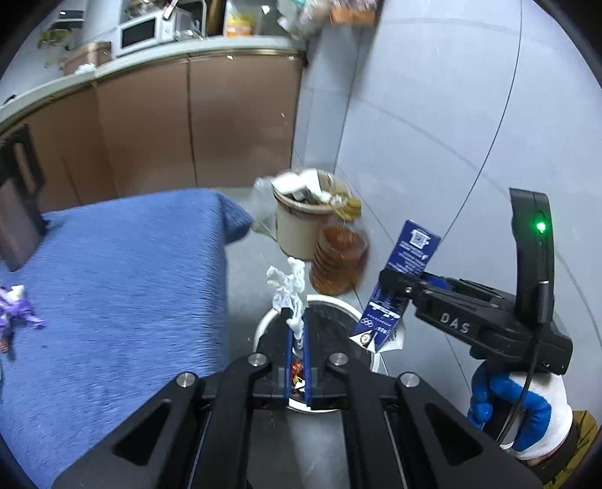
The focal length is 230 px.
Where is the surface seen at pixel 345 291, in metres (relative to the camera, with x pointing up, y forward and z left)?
(-0.140, 0.825, -0.175)

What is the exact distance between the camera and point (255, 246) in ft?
3.087

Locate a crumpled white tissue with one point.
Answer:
[287, 285]

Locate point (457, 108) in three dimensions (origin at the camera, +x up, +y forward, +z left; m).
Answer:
(0.280, 0.299, -0.308)

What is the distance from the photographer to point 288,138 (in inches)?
37.33

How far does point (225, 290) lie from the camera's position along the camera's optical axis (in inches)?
11.90

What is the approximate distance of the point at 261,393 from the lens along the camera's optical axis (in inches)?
2.51

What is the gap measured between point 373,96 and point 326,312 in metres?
0.631

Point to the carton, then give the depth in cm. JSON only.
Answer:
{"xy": [411, 255], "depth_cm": 18.1}

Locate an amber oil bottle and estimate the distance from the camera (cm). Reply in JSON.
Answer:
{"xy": [338, 259], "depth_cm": 68.4}

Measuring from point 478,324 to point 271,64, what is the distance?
995 millimetres

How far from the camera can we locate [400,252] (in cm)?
18.7

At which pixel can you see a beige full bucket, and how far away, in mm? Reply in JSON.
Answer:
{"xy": [301, 222], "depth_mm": 752}

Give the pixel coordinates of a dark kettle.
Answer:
[19,203]

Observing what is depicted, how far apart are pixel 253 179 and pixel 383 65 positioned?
30.71 inches

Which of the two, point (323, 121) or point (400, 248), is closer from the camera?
point (400, 248)

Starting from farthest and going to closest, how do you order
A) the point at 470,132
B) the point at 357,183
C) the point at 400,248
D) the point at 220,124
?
the point at 220,124 → the point at 357,183 → the point at 470,132 → the point at 400,248

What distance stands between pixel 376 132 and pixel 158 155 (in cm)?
89.6

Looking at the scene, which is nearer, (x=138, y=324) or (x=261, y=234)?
(x=138, y=324)

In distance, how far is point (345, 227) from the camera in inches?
29.20

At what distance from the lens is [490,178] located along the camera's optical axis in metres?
0.275

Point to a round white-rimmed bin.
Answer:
(263, 323)

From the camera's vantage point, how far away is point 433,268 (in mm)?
447
